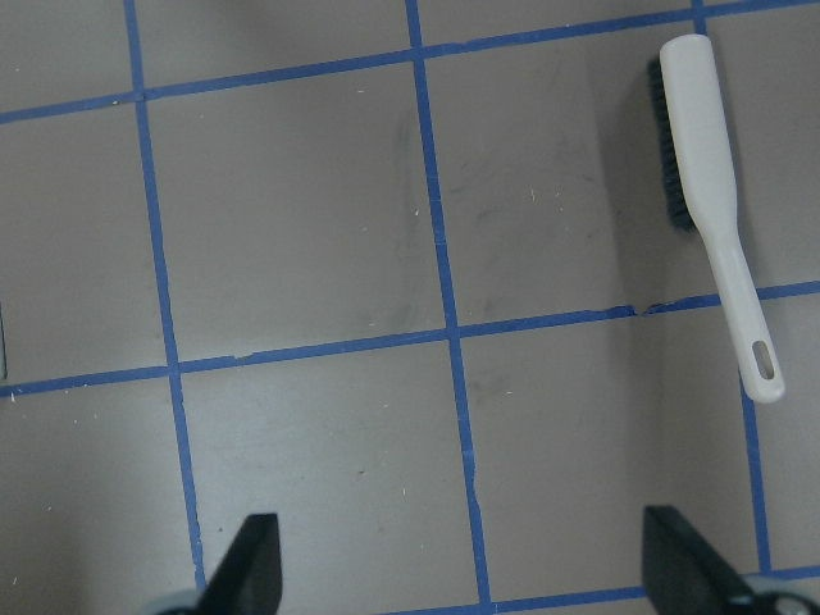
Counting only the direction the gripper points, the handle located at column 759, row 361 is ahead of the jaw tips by 10.1 inches.
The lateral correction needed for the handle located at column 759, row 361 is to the right.
